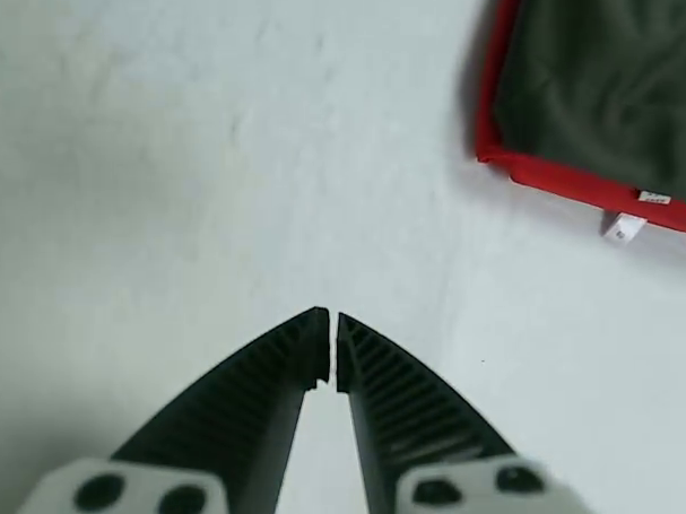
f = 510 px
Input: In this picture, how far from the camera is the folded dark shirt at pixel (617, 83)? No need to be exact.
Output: Estimated at 22 cm.
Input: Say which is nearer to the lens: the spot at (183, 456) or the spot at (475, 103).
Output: Looks like the spot at (183, 456).
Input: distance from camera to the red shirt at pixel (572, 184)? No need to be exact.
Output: Maybe 25 cm.
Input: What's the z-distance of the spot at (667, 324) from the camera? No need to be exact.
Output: Looks like 26 cm.
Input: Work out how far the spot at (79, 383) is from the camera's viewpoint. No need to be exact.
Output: Looks like 22 cm.
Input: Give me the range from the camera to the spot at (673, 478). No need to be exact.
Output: Estimated at 26 cm.
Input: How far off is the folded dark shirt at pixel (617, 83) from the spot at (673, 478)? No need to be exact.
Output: It's about 20 cm.
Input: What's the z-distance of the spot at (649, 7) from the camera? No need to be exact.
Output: I'd say 23 cm.
